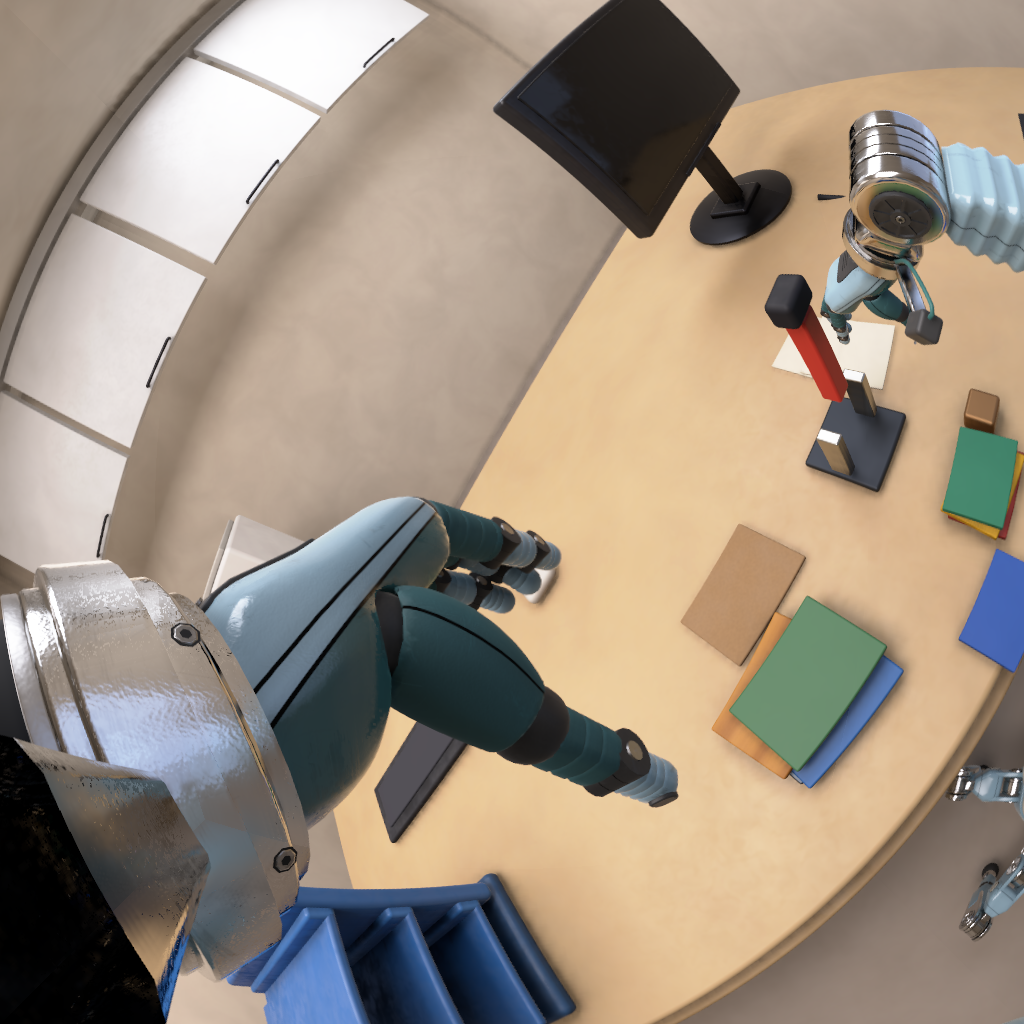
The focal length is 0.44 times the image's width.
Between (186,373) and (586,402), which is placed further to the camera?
(186,373)

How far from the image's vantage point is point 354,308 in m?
2.332

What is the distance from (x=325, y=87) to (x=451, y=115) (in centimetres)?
97.2

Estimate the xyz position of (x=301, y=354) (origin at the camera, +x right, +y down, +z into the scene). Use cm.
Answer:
(-120.0, -89.8, 229.5)

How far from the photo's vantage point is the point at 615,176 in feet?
2.319

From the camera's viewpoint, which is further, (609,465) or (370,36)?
(370,36)

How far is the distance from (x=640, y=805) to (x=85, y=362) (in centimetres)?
258.8

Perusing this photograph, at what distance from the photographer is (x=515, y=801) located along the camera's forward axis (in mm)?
760

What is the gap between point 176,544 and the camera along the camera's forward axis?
2.291 meters

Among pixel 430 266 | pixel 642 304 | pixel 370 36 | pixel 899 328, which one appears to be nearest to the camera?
pixel 899 328

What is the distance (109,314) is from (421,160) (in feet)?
6.357

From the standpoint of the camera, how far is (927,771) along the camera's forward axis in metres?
0.298

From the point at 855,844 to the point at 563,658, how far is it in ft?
1.985

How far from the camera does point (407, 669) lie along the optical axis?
0.075 m

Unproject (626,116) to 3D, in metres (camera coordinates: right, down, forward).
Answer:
(0.234, -0.810, 0.661)

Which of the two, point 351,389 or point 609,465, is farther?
point 351,389

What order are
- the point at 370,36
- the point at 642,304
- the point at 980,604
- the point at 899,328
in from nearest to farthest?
the point at 980,604 < the point at 899,328 < the point at 642,304 < the point at 370,36

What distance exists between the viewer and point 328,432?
2.524 meters

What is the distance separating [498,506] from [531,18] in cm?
303.5

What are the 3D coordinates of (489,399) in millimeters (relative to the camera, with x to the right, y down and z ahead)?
(-147, -733, 2898)

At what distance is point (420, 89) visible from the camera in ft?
6.279

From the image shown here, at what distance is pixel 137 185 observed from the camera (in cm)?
117.9

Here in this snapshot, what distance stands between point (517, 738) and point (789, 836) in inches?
23.14
